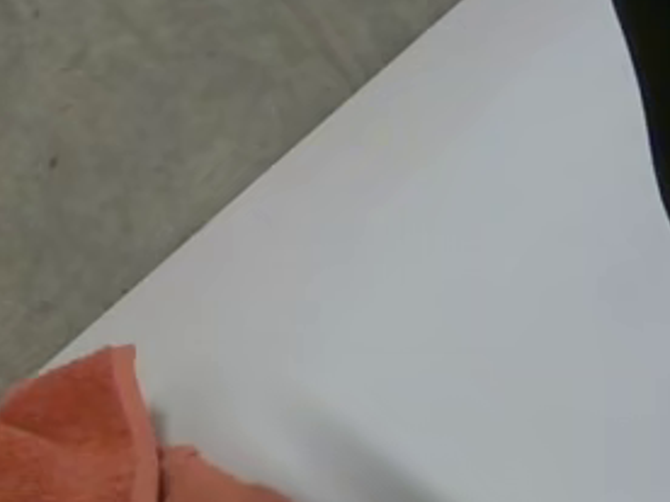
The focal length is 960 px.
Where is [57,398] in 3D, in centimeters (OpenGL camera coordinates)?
(-11.8, -6.3, -39.6)

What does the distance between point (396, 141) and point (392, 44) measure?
0.168 metres

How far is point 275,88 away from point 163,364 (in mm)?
247

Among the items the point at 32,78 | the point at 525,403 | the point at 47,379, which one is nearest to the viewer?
the point at 525,403

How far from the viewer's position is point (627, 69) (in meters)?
0.448

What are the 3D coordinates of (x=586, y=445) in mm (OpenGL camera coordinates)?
(69, -54, -284)

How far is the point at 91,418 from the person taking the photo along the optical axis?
1.272ft

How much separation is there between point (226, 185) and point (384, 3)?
0.177 metres

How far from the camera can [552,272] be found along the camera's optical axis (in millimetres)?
358

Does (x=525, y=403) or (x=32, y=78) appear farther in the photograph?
(x=32, y=78)

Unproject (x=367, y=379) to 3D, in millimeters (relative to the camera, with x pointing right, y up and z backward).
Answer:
(11, -49, -373)

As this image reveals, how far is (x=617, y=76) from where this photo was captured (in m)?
0.448

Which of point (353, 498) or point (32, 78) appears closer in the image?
point (353, 498)

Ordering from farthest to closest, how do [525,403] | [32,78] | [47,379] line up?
[32,78] → [47,379] → [525,403]

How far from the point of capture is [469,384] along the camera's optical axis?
0.335m

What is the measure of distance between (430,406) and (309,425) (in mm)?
55

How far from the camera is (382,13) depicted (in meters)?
0.693

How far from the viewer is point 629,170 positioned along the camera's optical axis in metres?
0.381

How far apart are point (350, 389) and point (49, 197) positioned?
0.318m

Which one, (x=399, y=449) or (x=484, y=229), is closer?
(x=399, y=449)

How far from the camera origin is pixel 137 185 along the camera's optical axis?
635 millimetres

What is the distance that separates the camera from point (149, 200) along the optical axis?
0.641 meters

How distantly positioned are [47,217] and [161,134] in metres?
0.095
